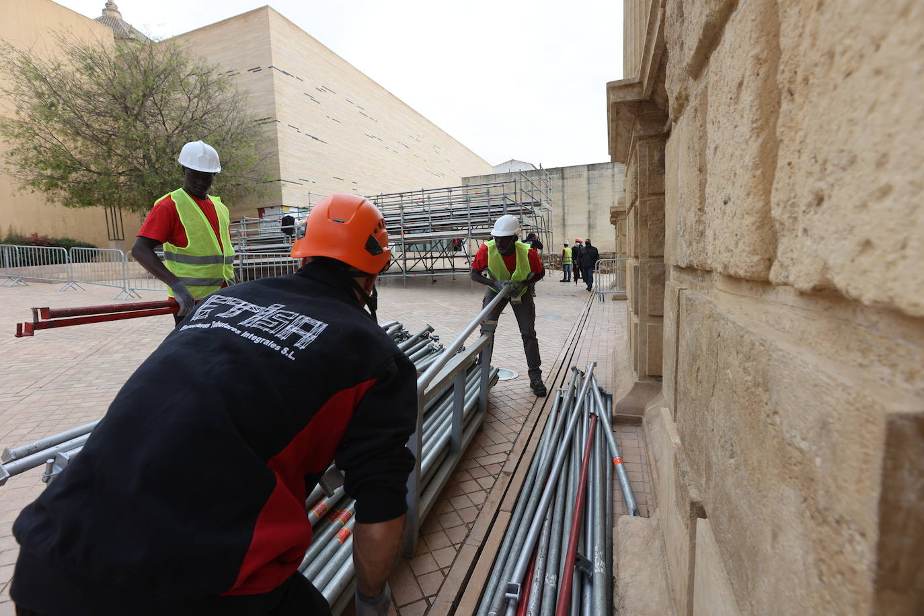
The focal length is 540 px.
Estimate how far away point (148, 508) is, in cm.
159.0
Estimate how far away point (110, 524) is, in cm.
159.3
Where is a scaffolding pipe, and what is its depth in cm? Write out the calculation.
Position in the image: (617, 460)
Edges: (594, 381), (634, 514)
Size in pixels = sqrt((634 - 594)**2 + (514 - 381)**2) = 139 px
Physical size ~ 83.5 cm
Depth = focal length * physical size / size in pixels = 540 * 83.5 / 139 = 324.4 cm
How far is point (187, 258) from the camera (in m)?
3.452
